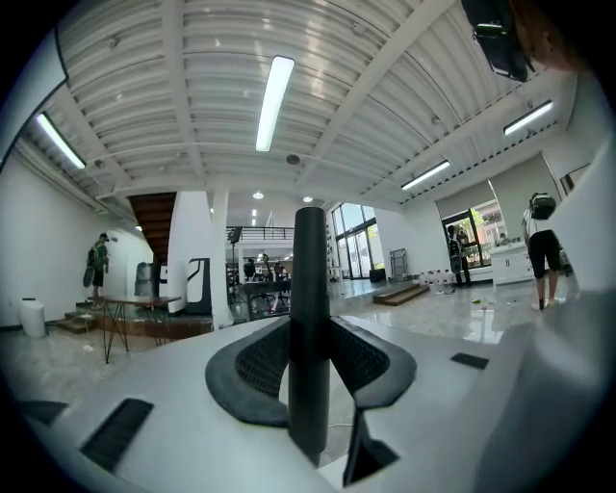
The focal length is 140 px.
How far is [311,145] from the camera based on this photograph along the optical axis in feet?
7.034

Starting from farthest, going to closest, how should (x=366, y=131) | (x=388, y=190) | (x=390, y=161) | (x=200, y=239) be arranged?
(x=388, y=190)
(x=200, y=239)
(x=390, y=161)
(x=366, y=131)

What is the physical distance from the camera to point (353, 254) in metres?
5.450

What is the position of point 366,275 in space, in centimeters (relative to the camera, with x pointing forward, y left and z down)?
(520.9, -205.7, 112.1)

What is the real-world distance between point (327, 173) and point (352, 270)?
3.759 m

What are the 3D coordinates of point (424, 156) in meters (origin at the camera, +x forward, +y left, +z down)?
(2.227, -2.295, -1.813)

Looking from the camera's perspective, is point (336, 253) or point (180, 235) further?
point (336, 253)

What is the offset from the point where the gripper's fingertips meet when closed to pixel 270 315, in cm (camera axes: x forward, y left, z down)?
(199.3, 63.5, 102.9)

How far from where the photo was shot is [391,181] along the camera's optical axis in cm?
308.8

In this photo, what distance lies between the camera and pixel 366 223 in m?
5.236

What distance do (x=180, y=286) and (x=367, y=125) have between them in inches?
164.65

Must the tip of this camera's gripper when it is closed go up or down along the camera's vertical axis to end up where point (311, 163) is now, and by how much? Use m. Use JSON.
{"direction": "up", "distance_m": 1.523}

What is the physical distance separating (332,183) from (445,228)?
3753 mm

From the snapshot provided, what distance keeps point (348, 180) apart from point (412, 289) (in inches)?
137.79

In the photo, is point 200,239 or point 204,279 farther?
point 200,239

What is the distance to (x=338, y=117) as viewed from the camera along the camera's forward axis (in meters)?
1.556

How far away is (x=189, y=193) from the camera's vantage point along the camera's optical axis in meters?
2.502

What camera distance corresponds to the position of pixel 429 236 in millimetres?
3920

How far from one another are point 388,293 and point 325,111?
13.161 ft

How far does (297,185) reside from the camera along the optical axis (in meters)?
3.024

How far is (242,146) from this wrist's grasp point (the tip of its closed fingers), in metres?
2.494

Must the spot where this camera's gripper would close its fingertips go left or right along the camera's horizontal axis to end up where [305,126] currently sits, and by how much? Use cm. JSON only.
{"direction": "left", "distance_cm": 9.0}

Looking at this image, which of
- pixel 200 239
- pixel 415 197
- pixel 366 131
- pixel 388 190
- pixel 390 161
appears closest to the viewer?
pixel 366 131

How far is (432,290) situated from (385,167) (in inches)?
141.45

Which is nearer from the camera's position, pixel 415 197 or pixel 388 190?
pixel 388 190

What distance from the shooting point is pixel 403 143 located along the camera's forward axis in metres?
2.063

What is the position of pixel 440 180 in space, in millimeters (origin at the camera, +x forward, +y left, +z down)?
(3180, -3721, -1892)
